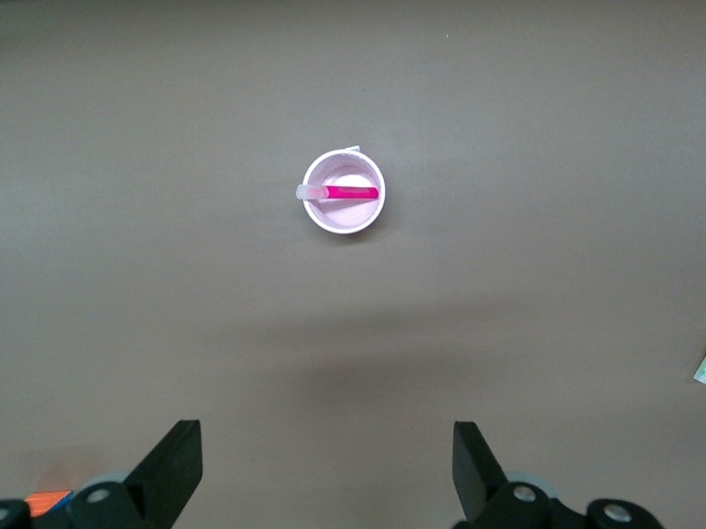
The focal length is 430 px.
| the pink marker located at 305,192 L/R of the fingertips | Left |
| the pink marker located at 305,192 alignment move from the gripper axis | Left 1.7in, up 4.6in |
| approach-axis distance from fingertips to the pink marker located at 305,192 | 11.7in |
